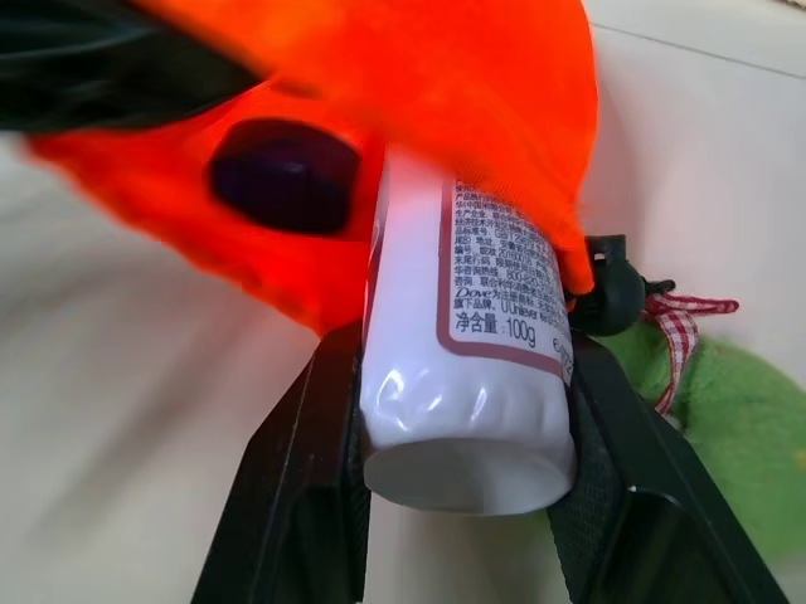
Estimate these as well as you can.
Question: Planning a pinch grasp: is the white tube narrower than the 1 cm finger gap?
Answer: no

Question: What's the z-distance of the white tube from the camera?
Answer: 6.2 cm

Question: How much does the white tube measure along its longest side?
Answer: 5.1 cm

